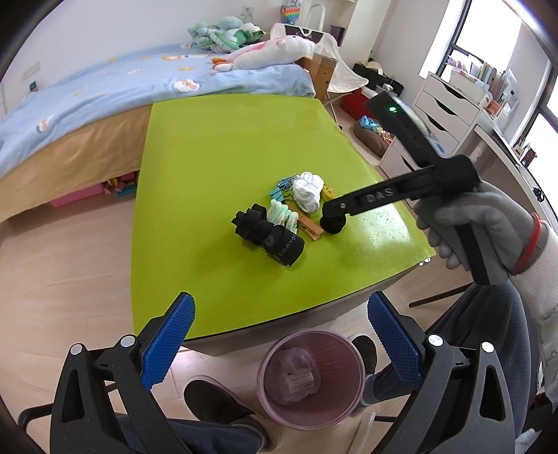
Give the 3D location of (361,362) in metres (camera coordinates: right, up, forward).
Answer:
(0.157, -0.247, 0.349)

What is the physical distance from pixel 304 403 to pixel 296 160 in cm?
55.1

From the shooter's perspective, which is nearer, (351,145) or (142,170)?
(142,170)

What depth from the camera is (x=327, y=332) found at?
379mm

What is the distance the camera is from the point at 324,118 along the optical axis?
51.6 cm

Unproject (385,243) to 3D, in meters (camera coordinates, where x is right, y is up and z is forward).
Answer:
(0.158, -0.010, 0.301)

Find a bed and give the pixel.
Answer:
(105, 91)

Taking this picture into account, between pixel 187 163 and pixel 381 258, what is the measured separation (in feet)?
1.086

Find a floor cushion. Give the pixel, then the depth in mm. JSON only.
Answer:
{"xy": [373, 136], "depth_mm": 1232}

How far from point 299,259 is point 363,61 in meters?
1.979

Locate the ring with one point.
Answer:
(333, 225)

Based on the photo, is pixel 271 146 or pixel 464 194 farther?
pixel 271 146

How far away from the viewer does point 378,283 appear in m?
0.264

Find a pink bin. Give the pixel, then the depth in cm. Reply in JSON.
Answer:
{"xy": [268, 358], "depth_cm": 32.9}

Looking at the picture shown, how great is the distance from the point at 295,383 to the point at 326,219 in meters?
0.431

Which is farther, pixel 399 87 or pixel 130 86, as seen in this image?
pixel 399 87

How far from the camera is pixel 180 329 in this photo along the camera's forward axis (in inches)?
3.53

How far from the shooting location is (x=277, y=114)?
0.465 metres

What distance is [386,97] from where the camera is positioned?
14.4cm

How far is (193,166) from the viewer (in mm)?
308

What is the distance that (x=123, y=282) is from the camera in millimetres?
528
